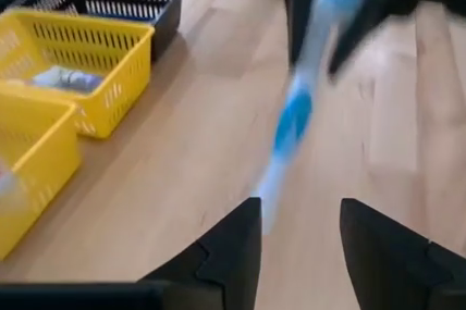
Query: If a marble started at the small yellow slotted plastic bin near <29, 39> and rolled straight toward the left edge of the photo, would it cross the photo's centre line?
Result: no
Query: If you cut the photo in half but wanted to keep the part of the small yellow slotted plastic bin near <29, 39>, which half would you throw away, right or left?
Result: right
